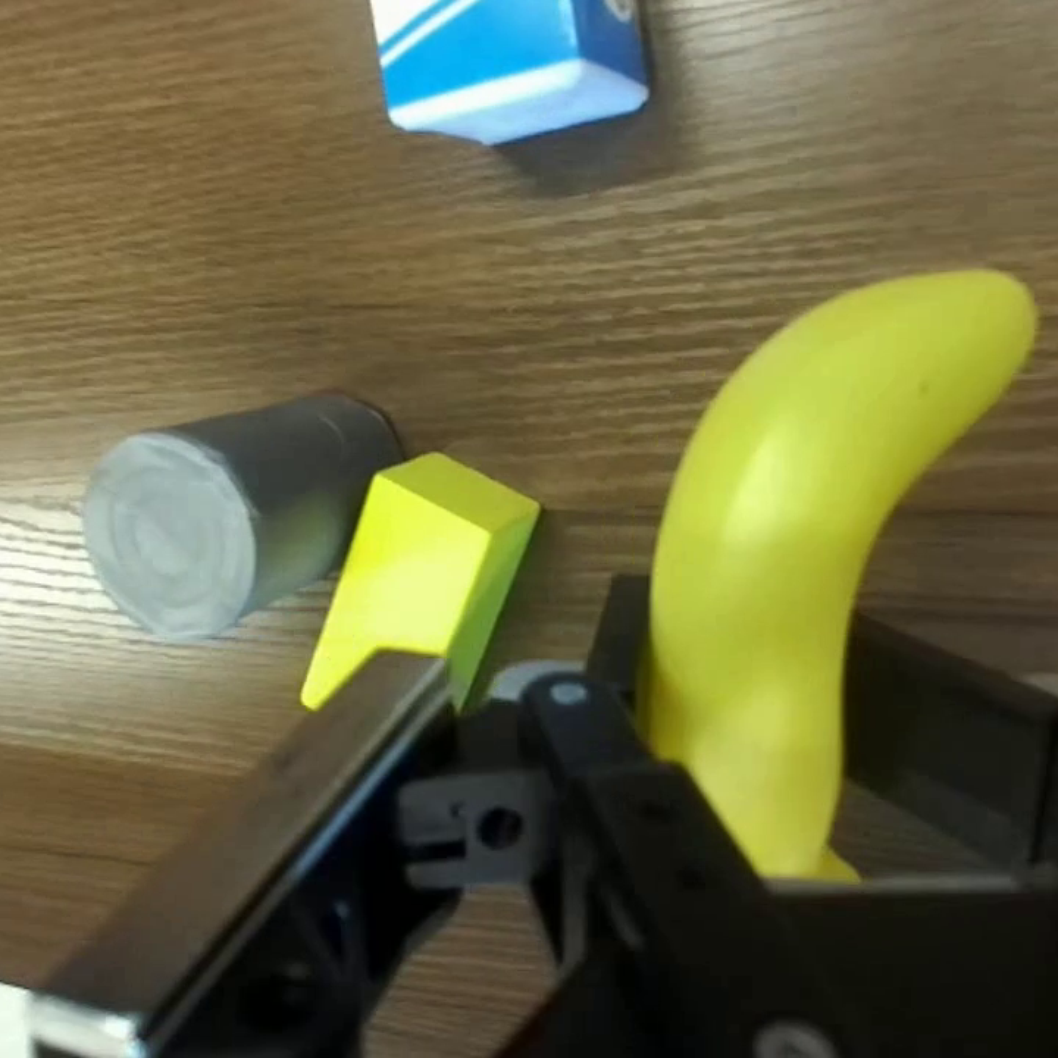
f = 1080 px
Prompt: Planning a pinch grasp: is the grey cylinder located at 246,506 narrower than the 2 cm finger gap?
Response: No.

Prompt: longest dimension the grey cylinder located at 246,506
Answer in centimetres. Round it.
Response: Somewhere around 6 cm.

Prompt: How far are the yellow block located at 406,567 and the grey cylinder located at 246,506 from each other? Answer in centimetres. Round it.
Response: I'd say 4 cm.

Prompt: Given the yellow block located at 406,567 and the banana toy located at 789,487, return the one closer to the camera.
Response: I'd say the banana toy.

